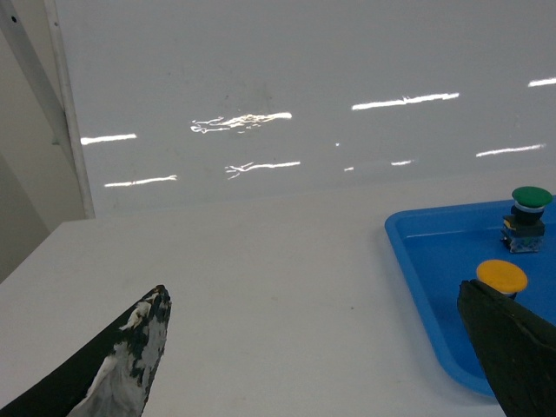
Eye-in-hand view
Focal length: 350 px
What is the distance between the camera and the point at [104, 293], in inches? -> 19.1 in
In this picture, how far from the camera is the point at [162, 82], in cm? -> 64.3 cm
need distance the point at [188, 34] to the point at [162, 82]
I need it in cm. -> 9.9 cm
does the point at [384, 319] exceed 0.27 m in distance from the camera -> yes
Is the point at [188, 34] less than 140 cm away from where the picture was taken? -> yes
